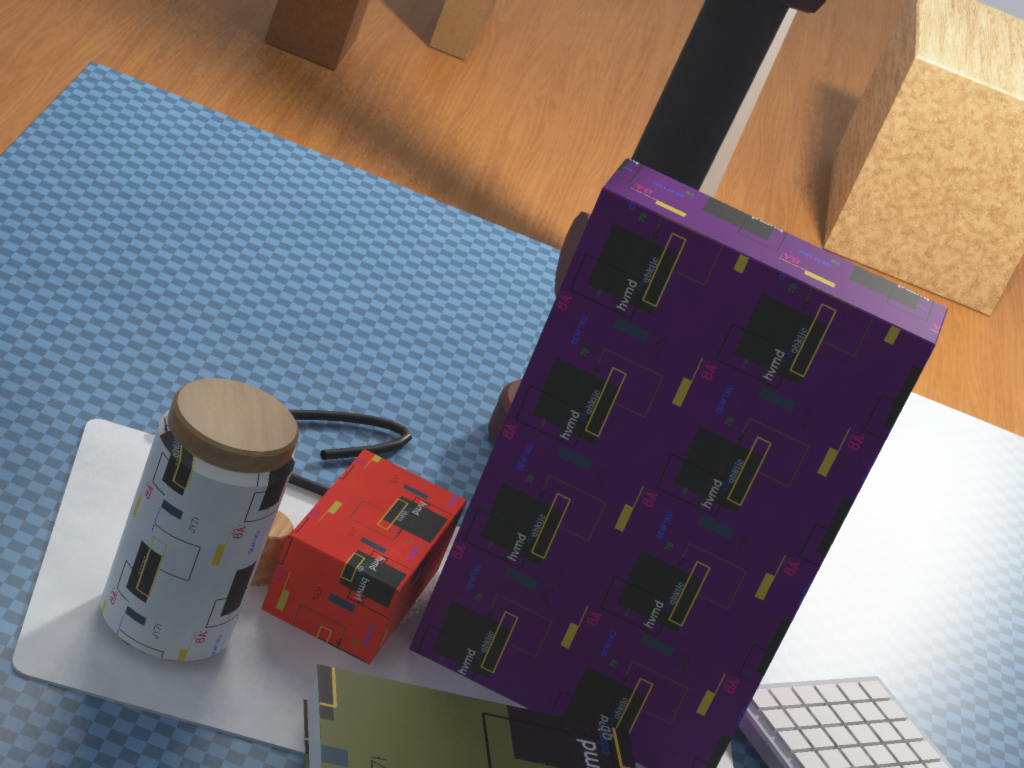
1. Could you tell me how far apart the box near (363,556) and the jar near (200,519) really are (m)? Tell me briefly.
Roughly 0.14 metres in a straight line.
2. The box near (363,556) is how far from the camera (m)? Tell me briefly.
The box near (363,556) sits about 1.36 metres away.
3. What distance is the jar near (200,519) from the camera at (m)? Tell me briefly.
Looks like 1.26 metres.
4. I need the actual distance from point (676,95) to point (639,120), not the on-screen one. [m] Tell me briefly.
It comes to 2.88 metres.
